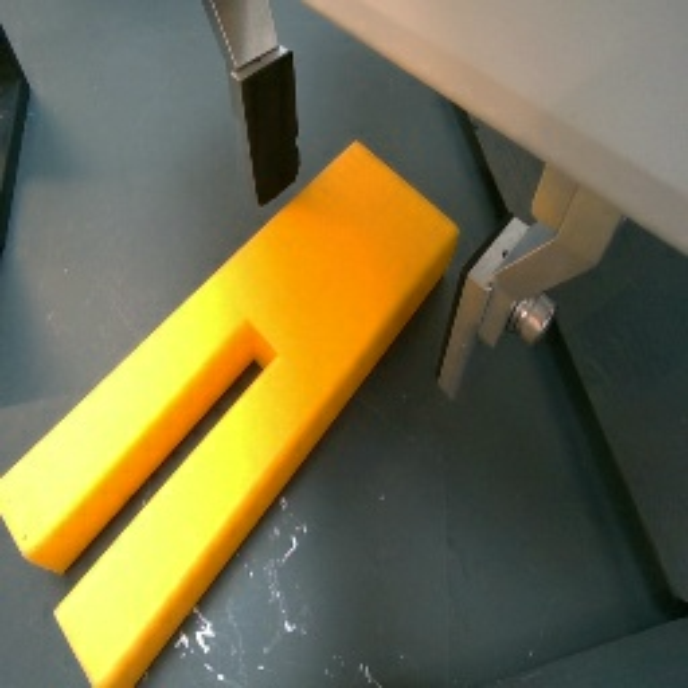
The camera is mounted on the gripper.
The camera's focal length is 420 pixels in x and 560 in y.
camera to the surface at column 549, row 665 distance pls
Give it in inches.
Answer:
approximately 4.3 in
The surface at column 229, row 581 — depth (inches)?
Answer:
approximately 4.8 in
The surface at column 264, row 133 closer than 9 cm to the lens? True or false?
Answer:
false
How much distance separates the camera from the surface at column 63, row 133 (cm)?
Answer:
approximately 19.2 cm
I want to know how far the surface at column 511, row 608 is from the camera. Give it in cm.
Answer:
approximately 12.5 cm
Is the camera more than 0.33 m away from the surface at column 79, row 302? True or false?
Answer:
false
